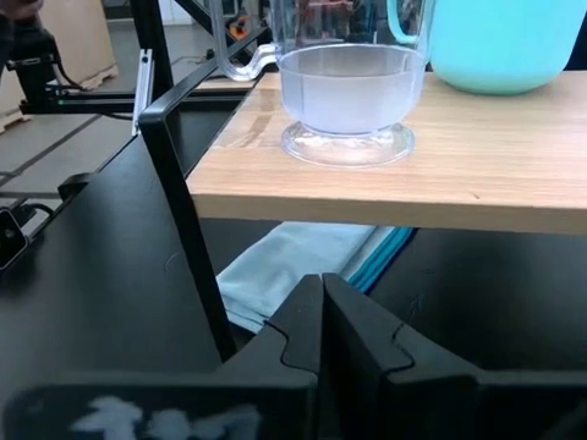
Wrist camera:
Looking through the camera, the point at (87, 153) is about 257.1 cm away.
The point at (570, 172) lies at roughly 17.1 cm from the camera.
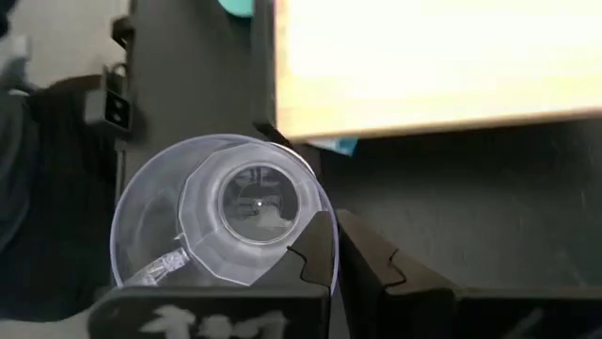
Looking through the camera, the point at (302, 57) is about 22.8 cm away.
The point at (21, 123) lies at roughly 63.0 cm from the camera.
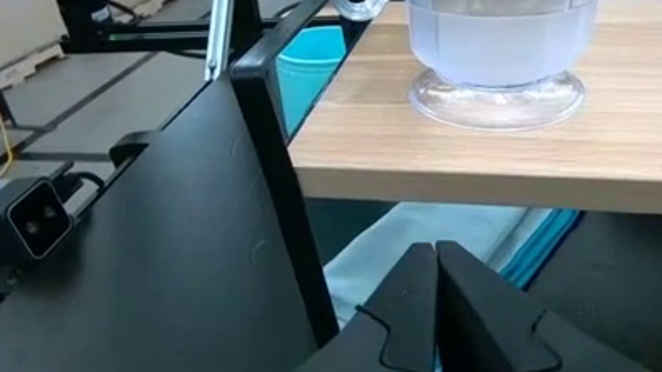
Looking through the camera, the point at (35, 49) is about 307.6 cm away.
The point at (392, 117) lies at roughly 19.9 cm from the camera.
